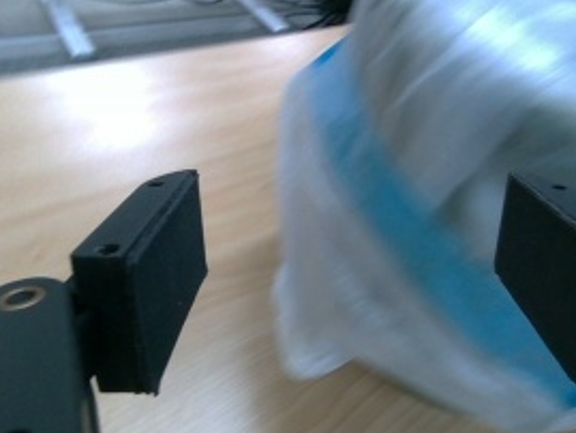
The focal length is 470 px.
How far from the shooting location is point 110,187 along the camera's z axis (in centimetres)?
34.4

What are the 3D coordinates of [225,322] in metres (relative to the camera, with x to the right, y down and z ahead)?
(-0.037, 0.064, 0.282)

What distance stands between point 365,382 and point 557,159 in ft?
0.61

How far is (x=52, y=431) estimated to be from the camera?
51mm

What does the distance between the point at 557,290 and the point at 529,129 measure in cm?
5.9

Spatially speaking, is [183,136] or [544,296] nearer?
[544,296]

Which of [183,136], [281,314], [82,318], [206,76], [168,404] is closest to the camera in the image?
[82,318]

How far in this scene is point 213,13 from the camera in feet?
6.19

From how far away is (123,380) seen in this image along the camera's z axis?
8.0 centimetres

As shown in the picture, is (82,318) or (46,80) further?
(46,80)

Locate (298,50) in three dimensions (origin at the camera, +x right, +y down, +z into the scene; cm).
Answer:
(1.3, -19.0, 53.0)

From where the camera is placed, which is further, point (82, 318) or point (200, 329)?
point (200, 329)

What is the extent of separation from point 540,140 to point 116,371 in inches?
4.59

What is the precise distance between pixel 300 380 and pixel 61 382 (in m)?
0.22

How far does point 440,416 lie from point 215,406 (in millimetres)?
127

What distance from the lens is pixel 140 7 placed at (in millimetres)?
1827

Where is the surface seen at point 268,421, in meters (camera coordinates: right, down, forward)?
(-0.010, 0.108, 0.246)

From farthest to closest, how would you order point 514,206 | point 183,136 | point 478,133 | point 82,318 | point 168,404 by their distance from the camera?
1. point 183,136
2. point 168,404
3. point 478,133
4. point 514,206
5. point 82,318

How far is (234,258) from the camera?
1.035 feet

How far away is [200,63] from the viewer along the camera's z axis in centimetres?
47.7

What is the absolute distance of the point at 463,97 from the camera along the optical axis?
0.14 m

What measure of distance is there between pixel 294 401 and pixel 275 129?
24.4 centimetres

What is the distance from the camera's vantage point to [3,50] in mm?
1497
